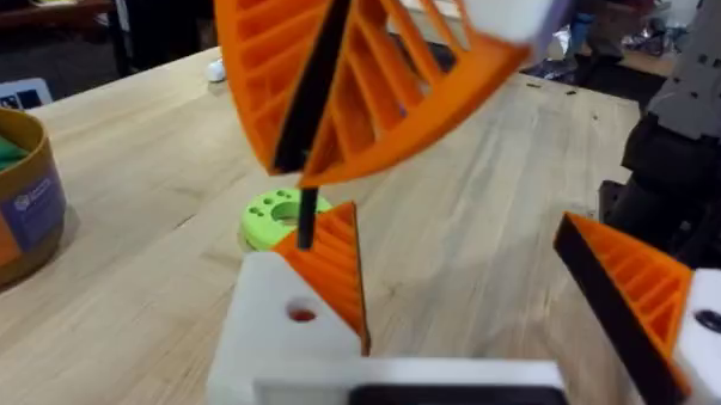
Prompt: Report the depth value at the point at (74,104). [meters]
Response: 0.590m

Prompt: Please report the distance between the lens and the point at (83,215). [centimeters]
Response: 41.2cm

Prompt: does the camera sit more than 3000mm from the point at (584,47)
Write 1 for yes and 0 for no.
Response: 0

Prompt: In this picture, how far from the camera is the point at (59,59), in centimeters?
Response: 290.7cm

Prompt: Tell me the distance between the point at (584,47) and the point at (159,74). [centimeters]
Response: 166.2cm

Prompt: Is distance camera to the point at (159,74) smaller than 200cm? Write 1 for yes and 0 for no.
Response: 1

